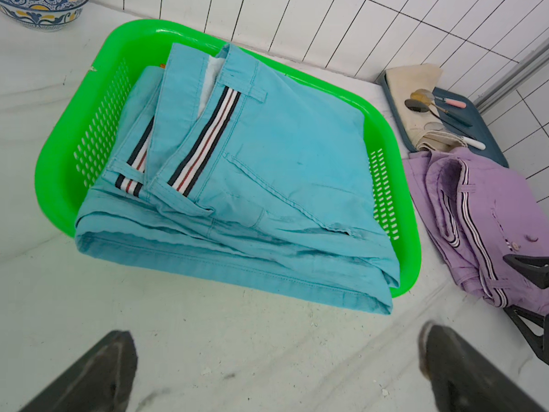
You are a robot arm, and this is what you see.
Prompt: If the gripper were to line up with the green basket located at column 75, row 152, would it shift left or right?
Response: left

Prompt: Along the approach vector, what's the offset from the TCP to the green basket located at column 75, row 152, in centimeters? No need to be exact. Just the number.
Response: 16

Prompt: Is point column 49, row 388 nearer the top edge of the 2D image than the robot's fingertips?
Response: no

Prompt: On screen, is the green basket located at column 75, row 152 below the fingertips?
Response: no

